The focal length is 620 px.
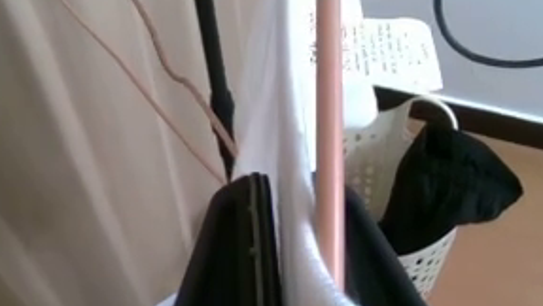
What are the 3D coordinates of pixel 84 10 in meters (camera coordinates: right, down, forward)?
(-0.280, -0.212, 0.940)

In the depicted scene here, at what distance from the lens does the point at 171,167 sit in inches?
48.53

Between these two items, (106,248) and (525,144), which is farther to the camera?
(525,144)

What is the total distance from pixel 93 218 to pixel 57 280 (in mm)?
132

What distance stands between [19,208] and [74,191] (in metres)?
0.099

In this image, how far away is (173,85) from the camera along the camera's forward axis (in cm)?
118.6

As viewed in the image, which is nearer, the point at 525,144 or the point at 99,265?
the point at 99,265

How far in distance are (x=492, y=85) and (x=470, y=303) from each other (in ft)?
2.065

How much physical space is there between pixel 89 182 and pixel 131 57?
220mm

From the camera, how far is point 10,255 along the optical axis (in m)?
0.898

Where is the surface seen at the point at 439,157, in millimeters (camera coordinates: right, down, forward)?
(341, 12, 1289)

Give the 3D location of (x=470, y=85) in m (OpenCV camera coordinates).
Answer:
(0.547, -0.181, 1.778)

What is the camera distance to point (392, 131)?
145.0 cm

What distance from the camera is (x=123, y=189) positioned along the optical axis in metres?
1.186

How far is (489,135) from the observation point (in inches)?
72.11

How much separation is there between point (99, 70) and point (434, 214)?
0.710 metres

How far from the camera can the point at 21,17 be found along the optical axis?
2.760ft

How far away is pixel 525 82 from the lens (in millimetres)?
1691

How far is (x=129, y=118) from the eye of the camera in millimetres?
1107

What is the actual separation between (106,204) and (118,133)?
0.438 feet
